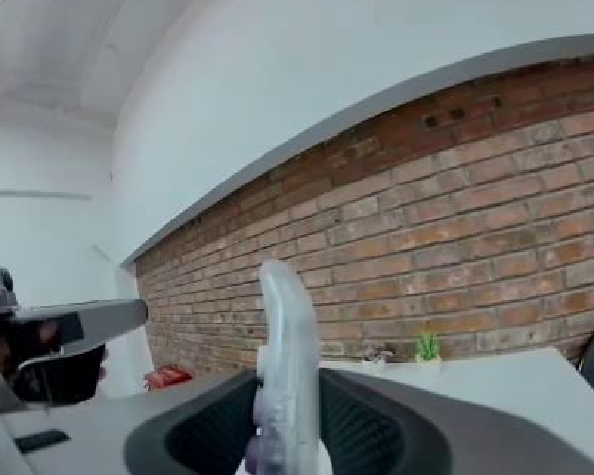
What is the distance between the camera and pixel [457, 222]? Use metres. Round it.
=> Depth: 0.48 m.
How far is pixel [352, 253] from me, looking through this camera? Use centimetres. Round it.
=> Roughly 64 cm from the viewpoint.
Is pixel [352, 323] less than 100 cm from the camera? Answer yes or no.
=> yes
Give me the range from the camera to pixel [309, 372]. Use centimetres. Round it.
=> Depth: 9 cm.
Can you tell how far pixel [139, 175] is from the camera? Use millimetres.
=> Somewhere near 1307 mm.
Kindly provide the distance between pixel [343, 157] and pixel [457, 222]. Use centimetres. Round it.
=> Around 37 cm, point to point.
